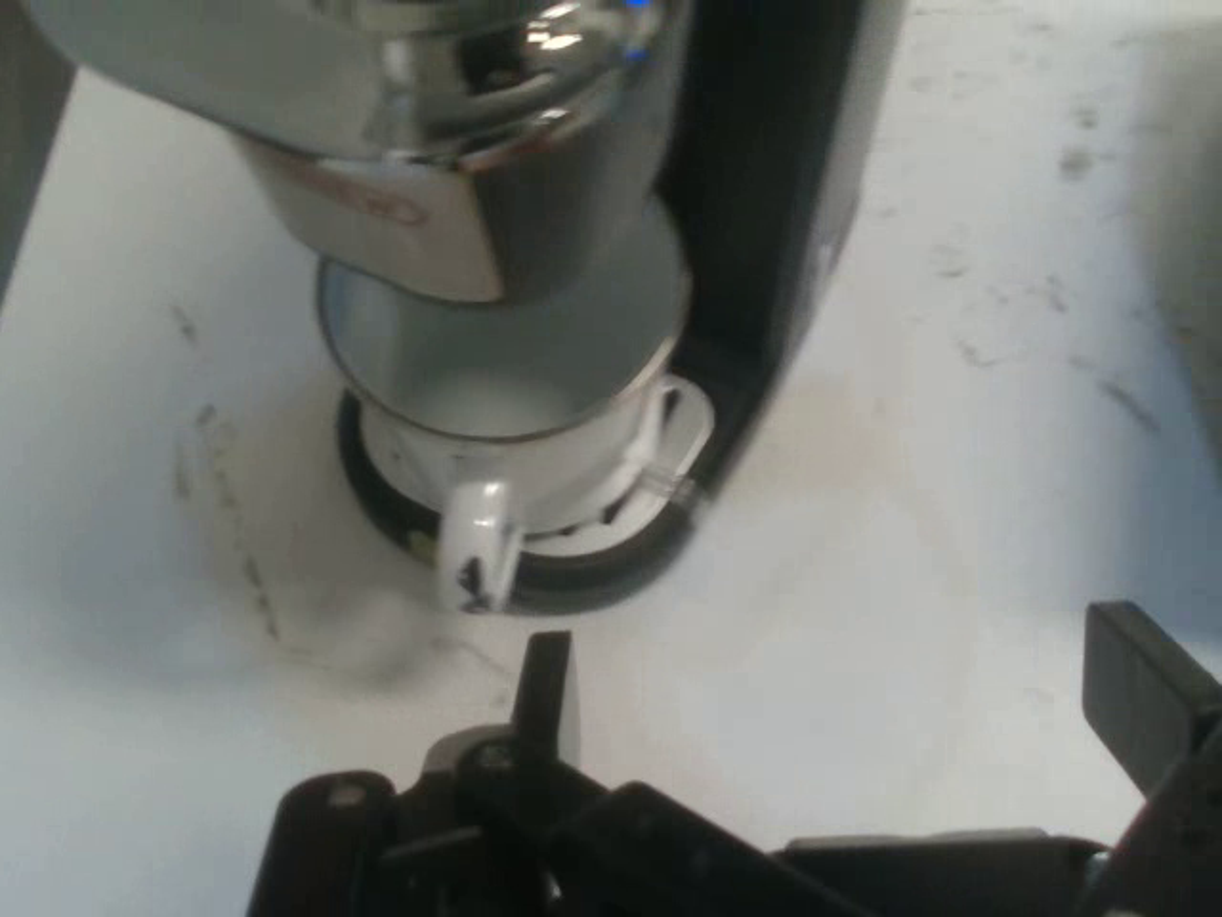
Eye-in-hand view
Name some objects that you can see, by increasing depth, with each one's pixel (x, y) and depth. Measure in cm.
1. black silver coffee machine: [476, 161], 16.4 cm
2. white enamel mug: [661, 226], 27.0 cm

